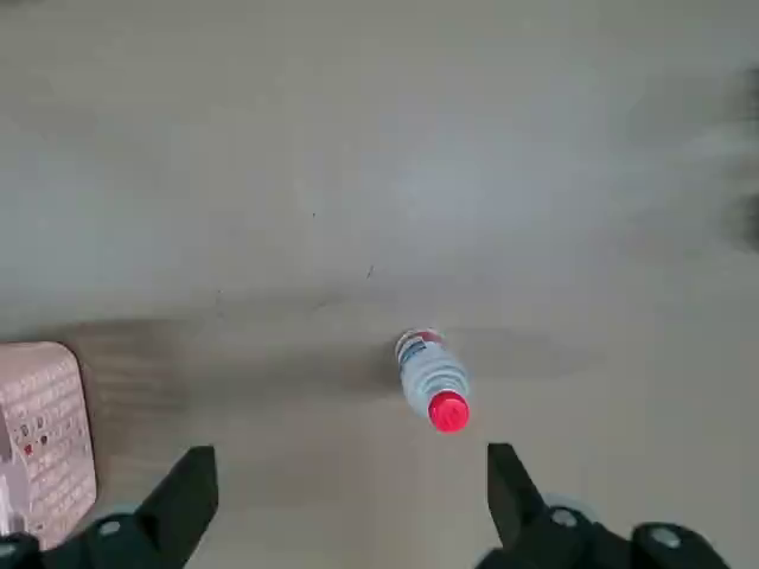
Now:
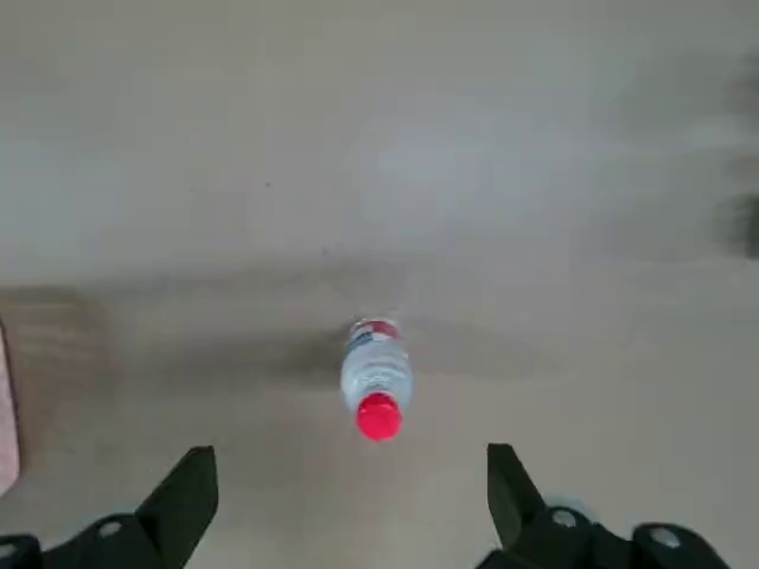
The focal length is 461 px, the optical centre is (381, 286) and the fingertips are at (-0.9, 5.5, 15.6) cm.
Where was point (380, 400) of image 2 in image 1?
[448, 396]
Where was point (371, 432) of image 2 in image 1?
[443, 426]
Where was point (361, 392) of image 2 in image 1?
[428, 392]
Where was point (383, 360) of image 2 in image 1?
[442, 363]
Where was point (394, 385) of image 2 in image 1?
[456, 384]
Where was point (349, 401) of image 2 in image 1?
[415, 402]
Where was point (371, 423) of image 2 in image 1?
[443, 418]
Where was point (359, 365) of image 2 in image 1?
[421, 369]
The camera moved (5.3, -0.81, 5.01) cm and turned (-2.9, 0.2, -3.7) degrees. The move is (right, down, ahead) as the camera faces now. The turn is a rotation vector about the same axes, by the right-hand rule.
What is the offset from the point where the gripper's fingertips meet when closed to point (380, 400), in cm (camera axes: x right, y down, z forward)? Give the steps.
Same point in image 1: (448, 396)
Lens distortion: small
Corrected for the turn = (448, 396) rotated by (2.9, -0.2, 3.7) degrees = (439, 376)
Disparity in x = 439 - 380 = 59 px
Pixels from centre = 439 - 381 = 58 px
Depth = (focal length × move right - pixels from centre × move ahead) / disparity = (461 × 5.3 - 58 × 5.01) / 59 = (2443.3 - 290.58) / 59 = 2152.72 / 59 = 36.5 cm
Right of the camera = (x - centre x) × depth / focal length = (380 - 381) × 36.5 / 461 = -0.1 cm
Down from the camera = (y - centre y) × depth / focal length = (400 - 286) × 36.5 / 461 = 9.0 cm
From the fingertips = (right, down, depth) - fingertips = (-0.1, 9.0, 36.5) - (-0.9, 5.5, 15.6) = (0.8, 3.5, 20.9) cm
Would closing now pinch that exact spot? no
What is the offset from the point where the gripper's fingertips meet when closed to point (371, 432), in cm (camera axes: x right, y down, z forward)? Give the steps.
Same point in image 1: (443, 426)
Lens distortion: small
Corrected for the turn = (443, 426) rotated by (2.9, -0.2, 3.7) degrees = (432, 404)
Disparity in x = 432 - 371 = 61 px
Pixels from centre = 432 - 381 = 51 px
Depth = (focal length × move right - pixels from centre × move ahead) / disparity = (461 × 5.3 - 51 × 5.01) / 61 = (2443.3 - 255.51) / 61 = 2187.79 / 61 = 35.9 cm
Right of the camera = (x - centre x) × depth / focal length = (371 - 381) × 35.9 / 461 = -0.8 cm
Down from the camera = (y - centre y) × depth / focal length = (432 - 286) × 35.9 / 461 = 11.4 cm
From the fingertips = (right, down, depth) - fingertips = (-0.8, 11.4, 35.9) - (-0.9, 5.5, 15.6) = (0.1, 5.9, 20.3) cm
Would closing now pinch that exact spot? no
